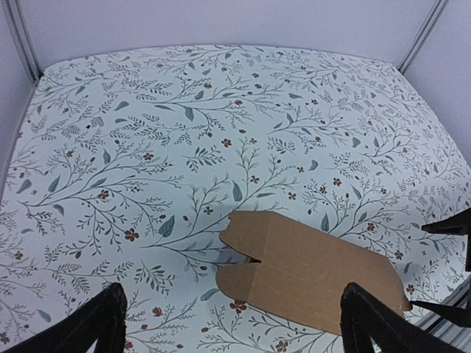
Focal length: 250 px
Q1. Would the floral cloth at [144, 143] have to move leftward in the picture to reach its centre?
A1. no

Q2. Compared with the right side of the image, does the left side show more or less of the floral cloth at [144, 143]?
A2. more

